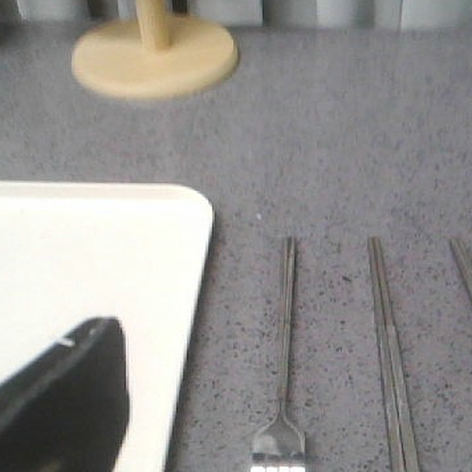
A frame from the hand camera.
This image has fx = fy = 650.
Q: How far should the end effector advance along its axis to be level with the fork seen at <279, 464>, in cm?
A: Roughly 14.3cm.
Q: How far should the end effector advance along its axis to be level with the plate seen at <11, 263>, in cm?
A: Roughly 26.3cm.
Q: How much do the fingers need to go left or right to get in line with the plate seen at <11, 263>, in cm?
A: It comes to 19.7cm left.
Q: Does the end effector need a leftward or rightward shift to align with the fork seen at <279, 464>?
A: It's left for the fork seen at <279, 464>.
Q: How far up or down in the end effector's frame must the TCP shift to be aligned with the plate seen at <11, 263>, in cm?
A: Go 11.9cm down.
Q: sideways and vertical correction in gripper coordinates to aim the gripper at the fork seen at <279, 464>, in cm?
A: Shift 2.5cm left and 16.1cm down.
